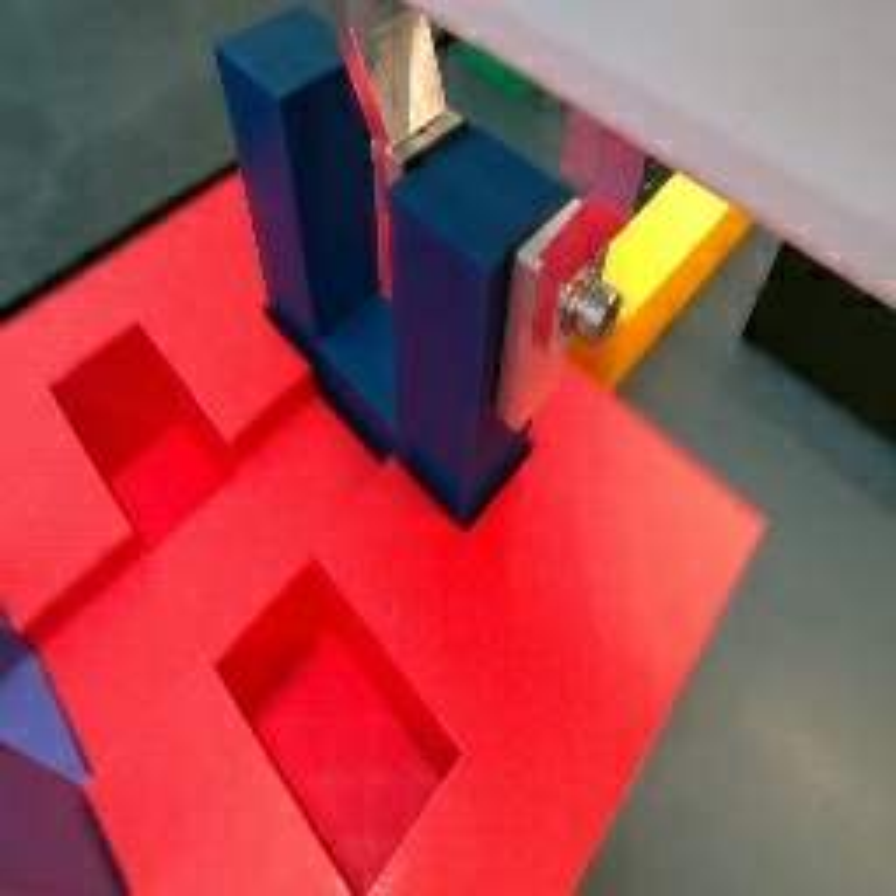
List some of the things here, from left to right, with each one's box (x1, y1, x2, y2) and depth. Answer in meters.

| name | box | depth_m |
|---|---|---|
| red board with slots | [0, 178, 763, 896] | 0.177 |
| green block | [458, 42, 539, 98] | 0.374 |
| yellow block | [570, 175, 749, 388] | 0.243 |
| black block | [746, 245, 896, 441] | 0.242 |

